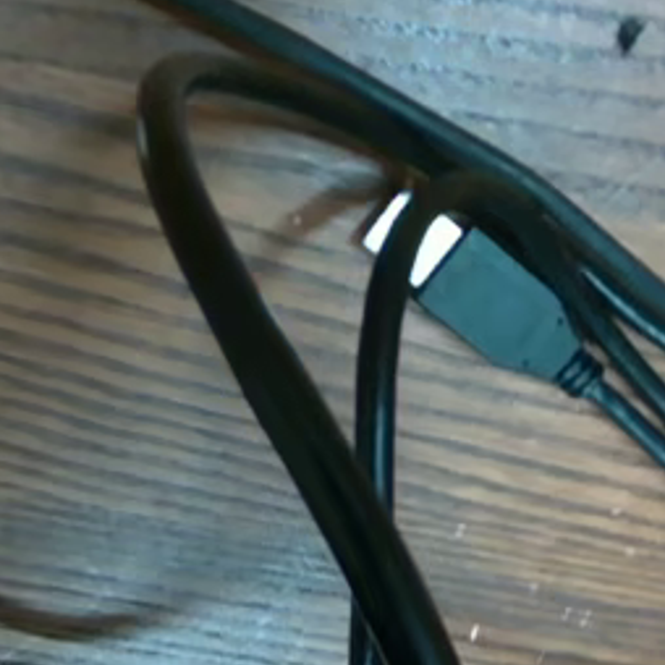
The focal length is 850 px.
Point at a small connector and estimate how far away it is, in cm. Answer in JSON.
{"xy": [480, 294], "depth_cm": 14.3}
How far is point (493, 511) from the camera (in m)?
0.161
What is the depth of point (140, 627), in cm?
16.2
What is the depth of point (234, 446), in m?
0.153
